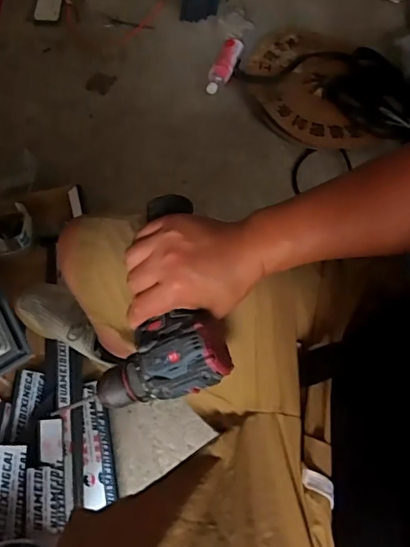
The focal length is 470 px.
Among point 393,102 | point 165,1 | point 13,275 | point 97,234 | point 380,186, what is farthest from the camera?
point 165,1

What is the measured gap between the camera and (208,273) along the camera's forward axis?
464 millimetres

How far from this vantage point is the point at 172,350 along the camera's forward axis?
0.459 metres

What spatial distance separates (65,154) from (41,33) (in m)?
0.517

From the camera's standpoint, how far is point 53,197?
3.684 ft

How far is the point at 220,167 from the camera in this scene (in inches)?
51.04

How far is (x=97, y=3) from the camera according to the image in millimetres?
1535

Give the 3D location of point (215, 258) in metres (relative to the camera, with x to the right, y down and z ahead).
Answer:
(0.008, -0.018, 0.467)

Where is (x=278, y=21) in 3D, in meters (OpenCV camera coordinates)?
(0.257, -0.883, 1.591)

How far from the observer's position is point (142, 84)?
1418mm

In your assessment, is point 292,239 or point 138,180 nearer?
point 292,239

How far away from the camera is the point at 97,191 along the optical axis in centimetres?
123.5

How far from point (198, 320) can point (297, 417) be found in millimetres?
119

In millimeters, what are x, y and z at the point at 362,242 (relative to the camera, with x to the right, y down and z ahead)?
(142, -33, 472)

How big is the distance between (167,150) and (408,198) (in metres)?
0.955

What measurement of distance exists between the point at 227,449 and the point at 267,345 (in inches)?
4.38

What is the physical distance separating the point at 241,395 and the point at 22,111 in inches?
42.37

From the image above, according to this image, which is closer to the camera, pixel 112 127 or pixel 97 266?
pixel 97 266

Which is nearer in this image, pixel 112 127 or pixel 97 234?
pixel 97 234

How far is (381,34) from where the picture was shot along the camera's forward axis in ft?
5.398

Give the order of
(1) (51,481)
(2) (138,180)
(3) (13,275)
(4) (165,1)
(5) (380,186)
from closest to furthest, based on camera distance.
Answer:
(5) (380,186) < (1) (51,481) < (3) (13,275) < (2) (138,180) < (4) (165,1)

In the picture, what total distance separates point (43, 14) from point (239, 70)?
2.654 feet

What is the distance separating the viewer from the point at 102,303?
55.9 cm
